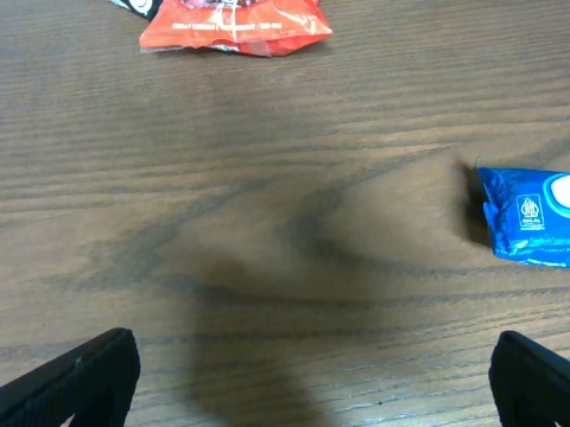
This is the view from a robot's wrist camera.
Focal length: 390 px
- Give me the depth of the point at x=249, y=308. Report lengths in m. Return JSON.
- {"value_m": 0.19}
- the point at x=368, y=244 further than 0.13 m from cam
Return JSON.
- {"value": true}
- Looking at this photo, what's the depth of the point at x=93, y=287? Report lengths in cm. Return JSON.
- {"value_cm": 20}
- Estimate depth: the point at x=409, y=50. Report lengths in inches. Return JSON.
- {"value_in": 10}
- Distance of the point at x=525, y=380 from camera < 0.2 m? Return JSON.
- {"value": true}
